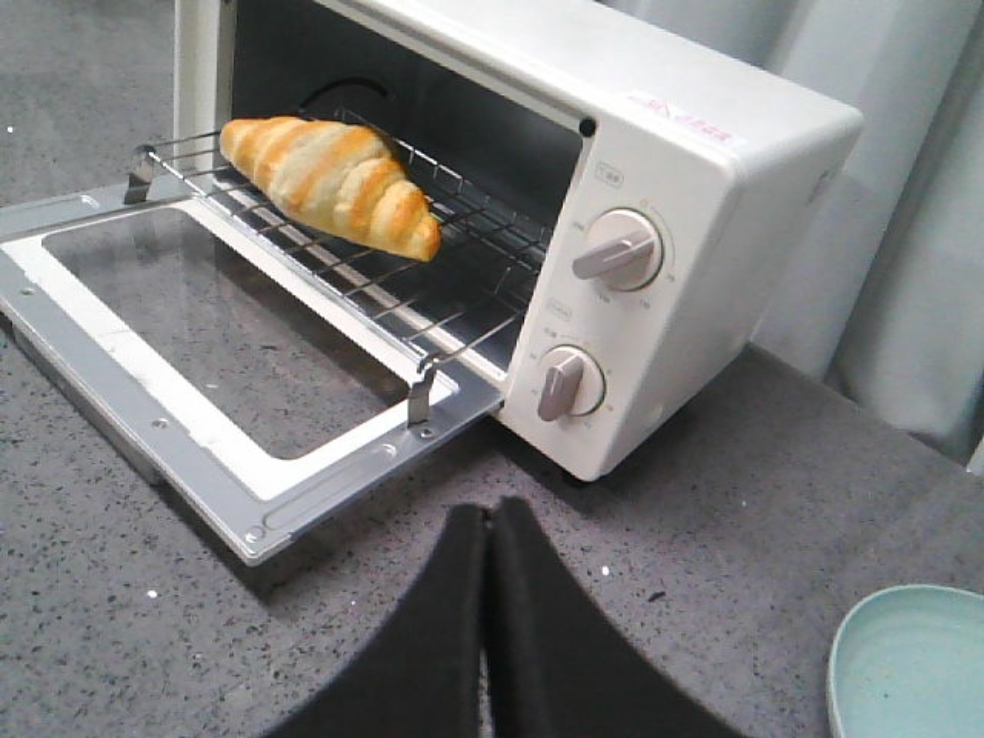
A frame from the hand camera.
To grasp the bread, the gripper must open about six centimetres.
